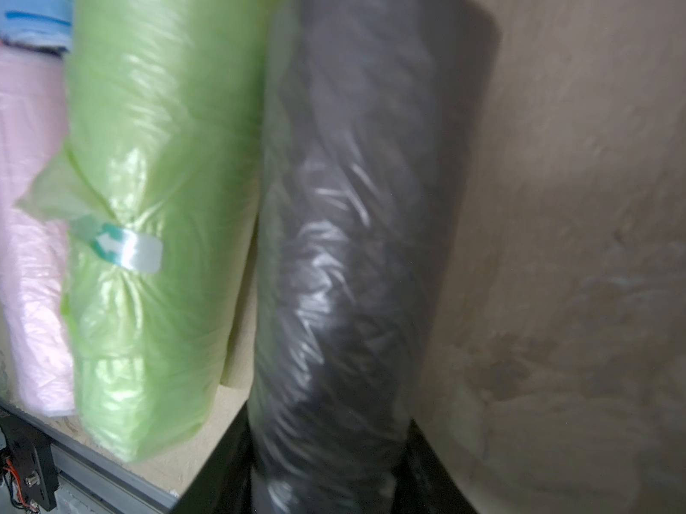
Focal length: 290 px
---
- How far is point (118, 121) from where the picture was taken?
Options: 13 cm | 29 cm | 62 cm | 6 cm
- 6 cm
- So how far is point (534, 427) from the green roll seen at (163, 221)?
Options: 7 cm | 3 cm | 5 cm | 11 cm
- 11 cm
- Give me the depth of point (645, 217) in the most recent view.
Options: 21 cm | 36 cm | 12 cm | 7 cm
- 7 cm
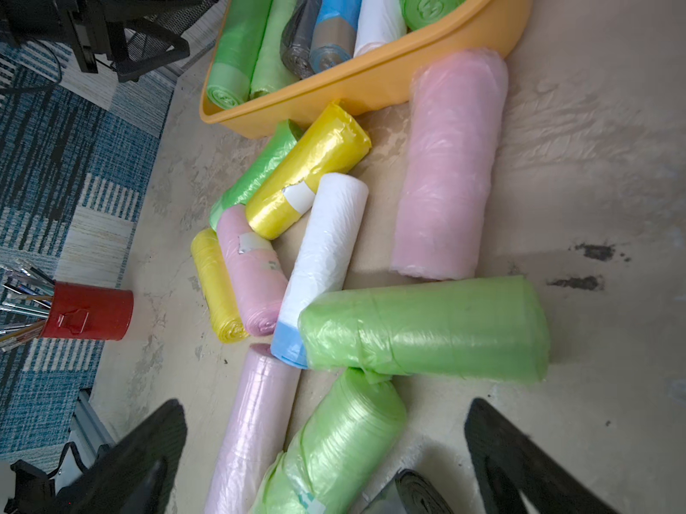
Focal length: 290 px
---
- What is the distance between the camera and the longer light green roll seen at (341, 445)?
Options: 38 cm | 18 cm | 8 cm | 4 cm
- 18 cm
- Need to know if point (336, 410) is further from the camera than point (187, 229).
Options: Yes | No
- No
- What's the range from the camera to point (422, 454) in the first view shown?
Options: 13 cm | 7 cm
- 7 cm
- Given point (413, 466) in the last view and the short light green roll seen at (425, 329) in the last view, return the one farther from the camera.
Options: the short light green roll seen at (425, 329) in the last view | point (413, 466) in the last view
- point (413, 466) in the last view
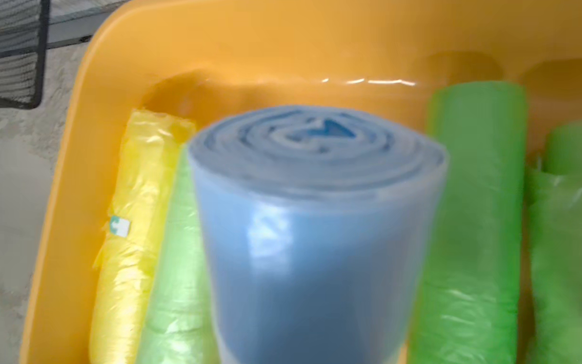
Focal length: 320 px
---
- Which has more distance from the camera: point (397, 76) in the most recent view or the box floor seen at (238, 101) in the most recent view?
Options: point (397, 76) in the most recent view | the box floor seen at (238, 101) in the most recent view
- the box floor seen at (238, 101) in the most recent view
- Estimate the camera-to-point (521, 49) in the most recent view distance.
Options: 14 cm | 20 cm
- 14 cm
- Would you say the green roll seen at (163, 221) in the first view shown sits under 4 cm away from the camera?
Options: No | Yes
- No
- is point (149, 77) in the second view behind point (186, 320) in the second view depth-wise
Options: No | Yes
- Yes
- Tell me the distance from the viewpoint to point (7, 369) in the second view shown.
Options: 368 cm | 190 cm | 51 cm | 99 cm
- 51 cm
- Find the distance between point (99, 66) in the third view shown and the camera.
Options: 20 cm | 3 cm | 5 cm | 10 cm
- 20 cm
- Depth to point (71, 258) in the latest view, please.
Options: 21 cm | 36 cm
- 21 cm
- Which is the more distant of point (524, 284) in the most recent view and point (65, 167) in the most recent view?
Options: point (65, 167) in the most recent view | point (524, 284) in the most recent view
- point (65, 167) in the most recent view
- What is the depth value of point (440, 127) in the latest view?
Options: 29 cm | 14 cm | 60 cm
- 14 cm
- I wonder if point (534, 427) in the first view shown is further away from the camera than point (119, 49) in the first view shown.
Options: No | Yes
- Yes
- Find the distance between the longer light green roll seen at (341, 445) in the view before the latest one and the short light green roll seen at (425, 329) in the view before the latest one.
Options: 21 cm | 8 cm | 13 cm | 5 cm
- 8 cm
